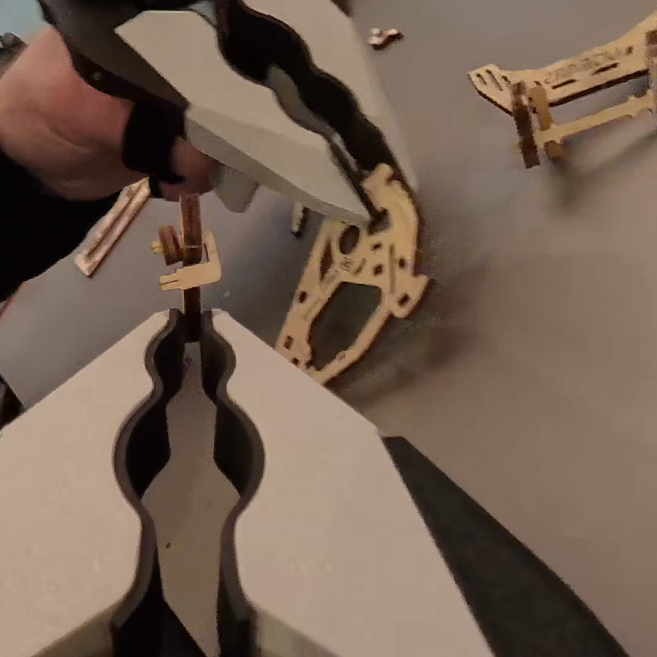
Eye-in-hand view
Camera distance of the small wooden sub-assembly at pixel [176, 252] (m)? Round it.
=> 0.13 m.
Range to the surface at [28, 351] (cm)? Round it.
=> 56 cm or so.
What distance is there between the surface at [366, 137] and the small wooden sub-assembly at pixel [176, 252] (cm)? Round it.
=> Roughly 10 cm in a straight line.
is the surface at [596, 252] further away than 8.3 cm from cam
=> yes
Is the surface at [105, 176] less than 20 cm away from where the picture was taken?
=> no
